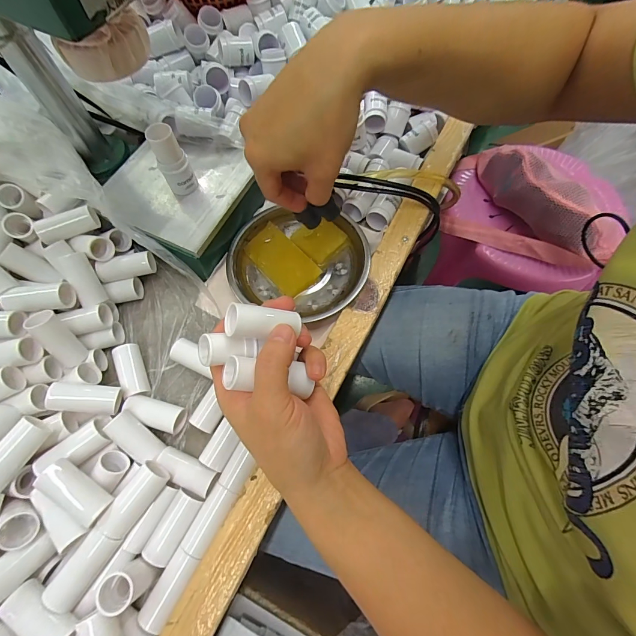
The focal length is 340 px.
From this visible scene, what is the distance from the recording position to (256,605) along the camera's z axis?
382 mm

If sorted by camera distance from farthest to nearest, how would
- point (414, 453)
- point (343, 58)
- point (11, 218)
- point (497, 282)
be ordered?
point (497, 282)
point (414, 453)
point (11, 218)
point (343, 58)

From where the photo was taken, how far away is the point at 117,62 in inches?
7.89

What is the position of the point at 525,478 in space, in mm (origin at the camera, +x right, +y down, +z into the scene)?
(177, 137, 292)

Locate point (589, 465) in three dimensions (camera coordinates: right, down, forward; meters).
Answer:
(0.165, 0.089, 0.208)

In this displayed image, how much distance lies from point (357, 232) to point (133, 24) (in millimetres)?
219

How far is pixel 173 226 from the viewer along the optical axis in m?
0.298

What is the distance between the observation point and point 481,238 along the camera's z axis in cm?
60.9

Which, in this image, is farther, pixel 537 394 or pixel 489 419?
pixel 489 419

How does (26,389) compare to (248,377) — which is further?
(26,389)

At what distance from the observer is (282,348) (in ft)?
0.661

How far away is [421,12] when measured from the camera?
0.215 meters

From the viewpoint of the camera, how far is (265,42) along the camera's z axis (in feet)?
1.129

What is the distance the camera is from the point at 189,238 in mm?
293

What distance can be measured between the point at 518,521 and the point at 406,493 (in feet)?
0.353

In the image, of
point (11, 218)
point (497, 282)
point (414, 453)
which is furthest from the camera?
point (497, 282)

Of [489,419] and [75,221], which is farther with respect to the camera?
[489,419]

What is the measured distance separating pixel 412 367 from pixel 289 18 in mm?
424

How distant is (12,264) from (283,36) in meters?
0.332

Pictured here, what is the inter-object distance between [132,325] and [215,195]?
0.144 meters

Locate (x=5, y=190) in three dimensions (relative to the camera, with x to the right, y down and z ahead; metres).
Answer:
(-0.276, -0.113, 0.296)

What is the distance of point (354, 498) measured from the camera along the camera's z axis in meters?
0.218

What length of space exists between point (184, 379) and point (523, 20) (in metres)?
0.381
